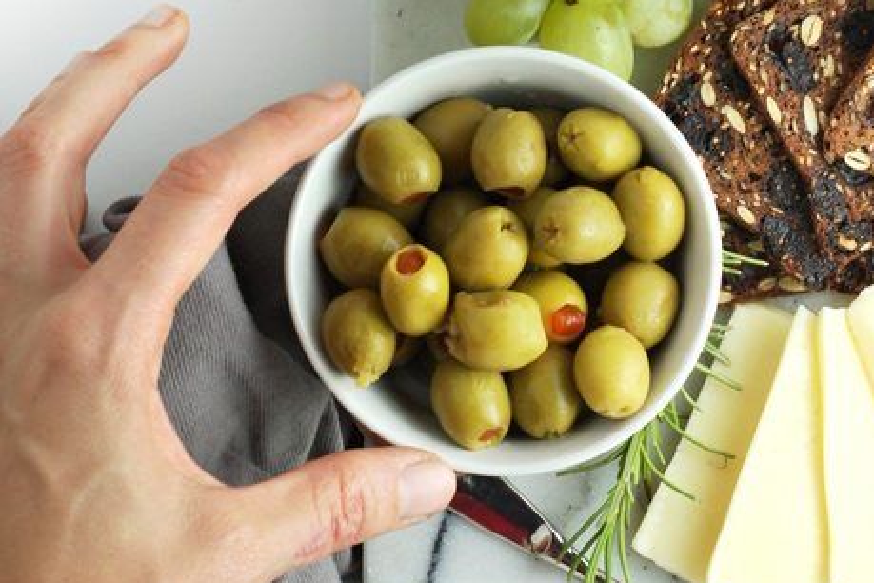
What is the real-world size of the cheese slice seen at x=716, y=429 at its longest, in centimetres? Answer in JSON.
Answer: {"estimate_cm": 7}
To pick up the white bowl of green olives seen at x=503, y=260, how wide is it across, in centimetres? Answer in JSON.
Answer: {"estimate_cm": 10}
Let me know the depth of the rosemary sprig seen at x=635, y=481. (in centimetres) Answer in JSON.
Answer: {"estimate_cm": 63}
